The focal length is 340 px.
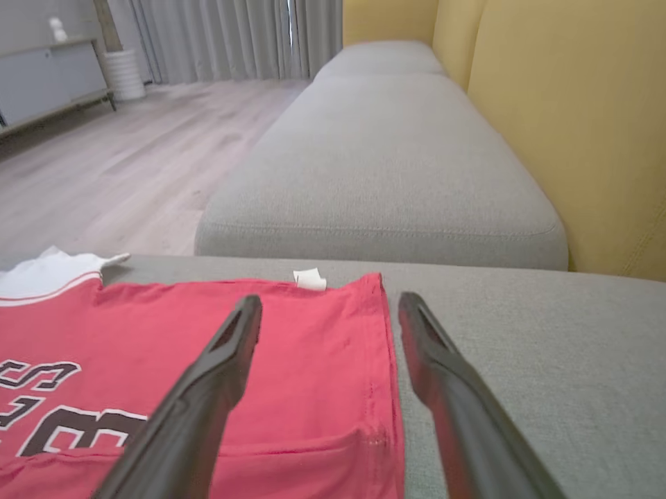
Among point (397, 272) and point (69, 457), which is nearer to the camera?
point (69, 457)

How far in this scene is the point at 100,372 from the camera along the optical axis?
226 mm

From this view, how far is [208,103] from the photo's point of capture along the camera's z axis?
2.649 metres

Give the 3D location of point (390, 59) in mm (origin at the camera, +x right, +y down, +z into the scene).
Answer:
(256, -840, 1583)

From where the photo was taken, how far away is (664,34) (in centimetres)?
37.3

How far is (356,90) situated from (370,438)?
1.024 meters

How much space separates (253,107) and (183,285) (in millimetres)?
2447

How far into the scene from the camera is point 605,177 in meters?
0.449

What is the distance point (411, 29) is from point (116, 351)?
102.16 inches

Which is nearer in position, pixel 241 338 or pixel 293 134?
pixel 241 338

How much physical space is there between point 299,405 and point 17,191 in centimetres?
192.2

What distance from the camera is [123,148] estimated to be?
187.2 centimetres

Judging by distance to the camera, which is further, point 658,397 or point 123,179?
point 123,179

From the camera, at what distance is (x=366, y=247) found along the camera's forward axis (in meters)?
0.472

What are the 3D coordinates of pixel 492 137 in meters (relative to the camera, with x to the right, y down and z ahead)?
(0.322, -0.225, 0.711)

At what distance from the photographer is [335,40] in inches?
123.97

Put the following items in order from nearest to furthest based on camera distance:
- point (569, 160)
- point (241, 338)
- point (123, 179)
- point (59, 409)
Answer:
point (241, 338) → point (59, 409) → point (569, 160) → point (123, 179)

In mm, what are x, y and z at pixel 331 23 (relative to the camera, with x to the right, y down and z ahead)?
(-12, -1957, 3085)

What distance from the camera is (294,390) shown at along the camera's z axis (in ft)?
0.700

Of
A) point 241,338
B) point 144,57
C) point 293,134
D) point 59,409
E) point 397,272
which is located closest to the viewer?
point 241,338

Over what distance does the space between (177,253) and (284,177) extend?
0.627m

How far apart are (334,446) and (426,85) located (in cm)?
114.5

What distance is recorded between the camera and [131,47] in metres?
3.076
